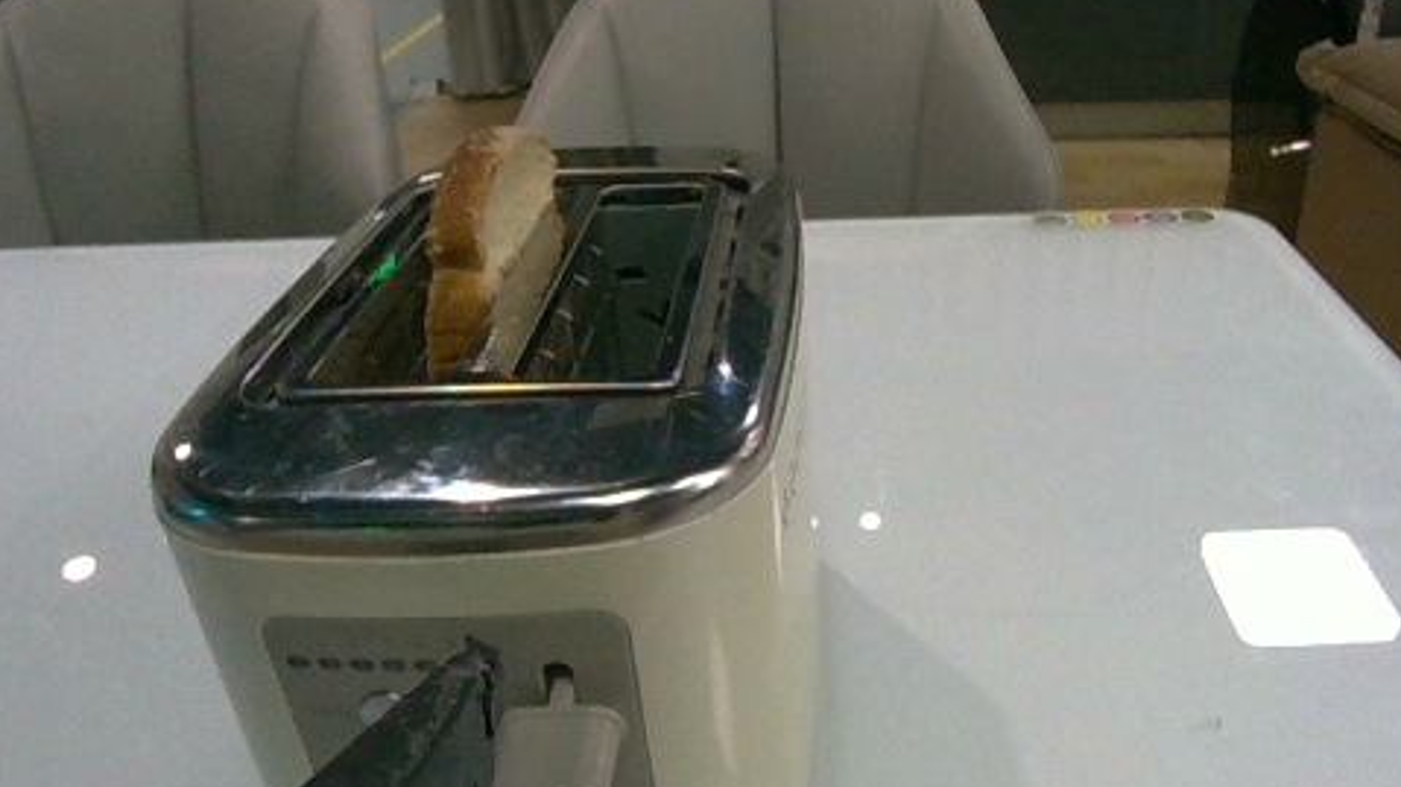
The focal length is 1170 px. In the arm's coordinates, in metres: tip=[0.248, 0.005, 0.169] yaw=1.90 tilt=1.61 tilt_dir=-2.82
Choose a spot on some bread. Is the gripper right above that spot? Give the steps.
Bread: at (489, 244)
Spot straight below the gripper: below the image
Error right in the image ≈ -0.107 m
Error up in the image ≈ 0.235 m
Image right, in the arm's axes = (cos(yaw), sin(yaw)) = (cos(1.90), sin(1.90)) = (-0.323, 0.946)
Image up, in the arm's axes = (-sin(yaw), cos(yaw)) = (-0.946, -0.323)
Move = error right · image right + error up · image up = -0.107 · (-0.323, 0.946) + 0.235 · (-0.946, -0.323) = (-0.188, -0.177) m
Goal = tip + move = (0.248, 0.005) + (-0.188, -0.177) = (0.060, -0.172) m
Distance to move = √((-0.188)² + (-0.177)²) = 0.258 m
Lined up (within 0.02 m)? 0.258 ≥ 0.02, so no
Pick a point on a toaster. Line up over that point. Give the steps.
Toaster: at (478, 560)
Spot straight below the gripper: below the image
Error right in the image ≈ -0.085 m
Error up in the image ≈ 0.123 m
Image right, in the arm's axes = (cos(yaw), sin(yaw)) = (cos(1.90), sin(1.90)) = (-0.323, 0.946)
Image up, in the arm's axes = (-sin(yaw), cos(yaw)) = (-0.946, -0.323)
Move = error right · image right + error up · image up = -0.085 · (-0.323, 0.946) + 0.123 · (-0.946, -0.323) = (-0.089, -0.120) m
Goal = tip + move = (0.248, 0.005) + (-0.089, -0.120) = (0.159, -0.115) m
Distance to move = √((-0.089)² + (-0.120)²) = 0.149 m
Lined up before moving (within 0.02 m)? 0.149 ≥ 0.02, so no
